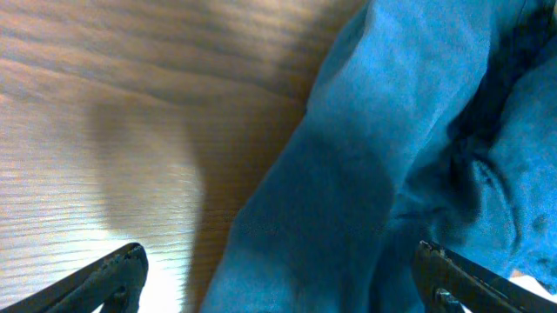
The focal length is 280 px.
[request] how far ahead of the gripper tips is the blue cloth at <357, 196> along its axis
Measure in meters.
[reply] 0.019 m.
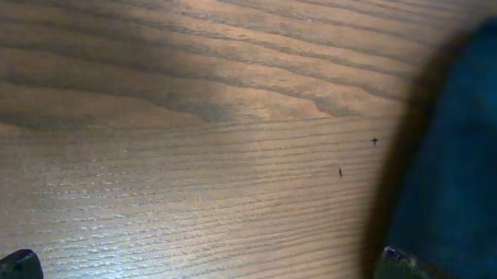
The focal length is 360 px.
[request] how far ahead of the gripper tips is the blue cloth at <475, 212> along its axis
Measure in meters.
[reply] 0.101 m.
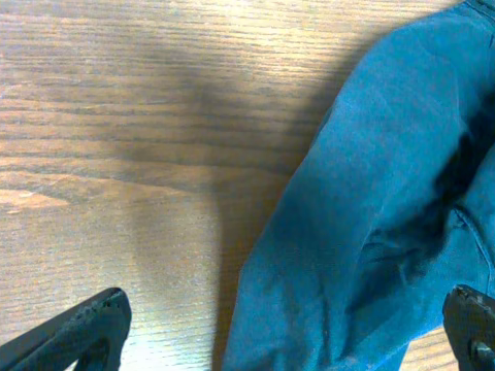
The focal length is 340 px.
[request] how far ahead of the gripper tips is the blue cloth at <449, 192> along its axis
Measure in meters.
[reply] 0.152 m.
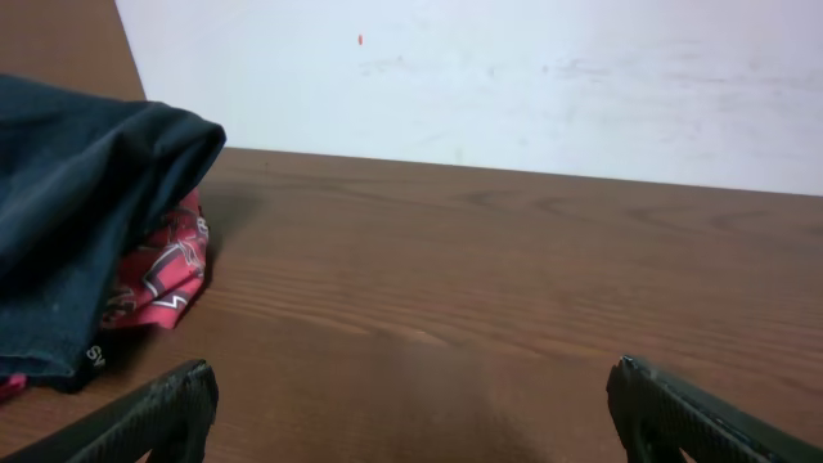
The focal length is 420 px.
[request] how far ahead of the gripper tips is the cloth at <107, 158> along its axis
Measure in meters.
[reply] 0.202 m.
